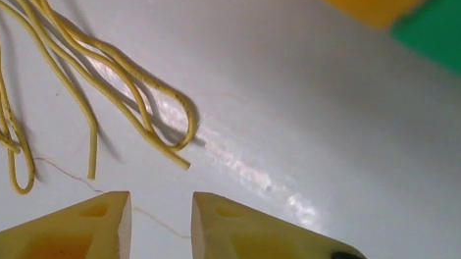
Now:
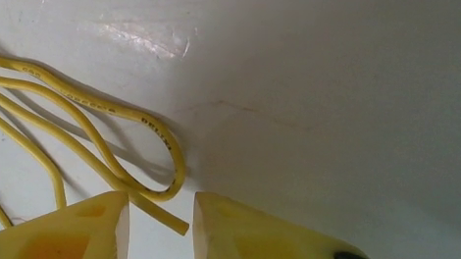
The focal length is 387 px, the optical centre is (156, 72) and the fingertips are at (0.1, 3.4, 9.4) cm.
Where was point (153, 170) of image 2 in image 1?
[170, 131]
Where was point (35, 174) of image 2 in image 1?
[75, 124]
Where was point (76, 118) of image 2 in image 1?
[130, 88]
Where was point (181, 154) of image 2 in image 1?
[196, 123]
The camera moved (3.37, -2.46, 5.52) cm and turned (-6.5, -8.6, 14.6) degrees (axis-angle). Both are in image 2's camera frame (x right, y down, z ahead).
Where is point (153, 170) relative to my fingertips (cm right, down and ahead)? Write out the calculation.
In image 1: (170, 131)
Lens distortion: small
Corrected for the turn = (170, 131) rotated by (6.5, 8.6, -14.6) degrees = (237, 75)
Disparity in y = 75 - 170 = -95 px
Pixels from centre = 75 - 72 = 3 px
Depth = (focal length * move down - pixels from centre * move ahead) / disparity = (387 * (-2.46) - 3 * 5.52) / (-95) = (-952.02 - 16.56) / (-95) = -968.58 / (-95) = 10.2 cm
Right of the camera = (x - centre x) * depth / focal length = (153 - 156) * 10.2 / 387 = -0.1 cm
Down from the camera = (y - centre y) * depth / focal length = (170 - 72) * 10.2 / 387 = 2.6 cm
Offset = (right, down, depth) - fingertips = (-0.1, 2.6, 10.2) - (0.1, 3.4, 9.4) = (-0.2, -0.8, 0.8) cm
Is that point where the fingertips would close? maybe
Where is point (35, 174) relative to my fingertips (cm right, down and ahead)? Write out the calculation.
In image 1: (75, 124)
Lens distortion: small
Corrected for the turn = (75, 124) rotated by (6.5, 8.6, -14.6) degrees = (144, 91)
Disparity in x = 144 - 35 = 109 px
Pixels from centre = 144 - 156 = -12 px
Depth = (focal length * move right - pixels from centre * move ahead) / disparity = (387 * 3.37 - (-12) * 5.52) / 109 = (1304.19 - (-66.24)) / 109 = 1370.43 / 109 = 12.6 cm
Right of the camera = (x - centre x) * depth / focal length = (35 - 156) * 12.6 / 387 = -3.9 cm
Down from the camera = (y - centre y) * depth / focal length = (174 - 72) * 12.6 / 387 = 3.3 cm
Offset = (right, down, depth) - fingertips = (-3.9, 3.3, 12.6) - (0.1, 3.4, 9.4) = (-4.0, -0.1, 3.2) cm
Is that point where the fingertips would close? no
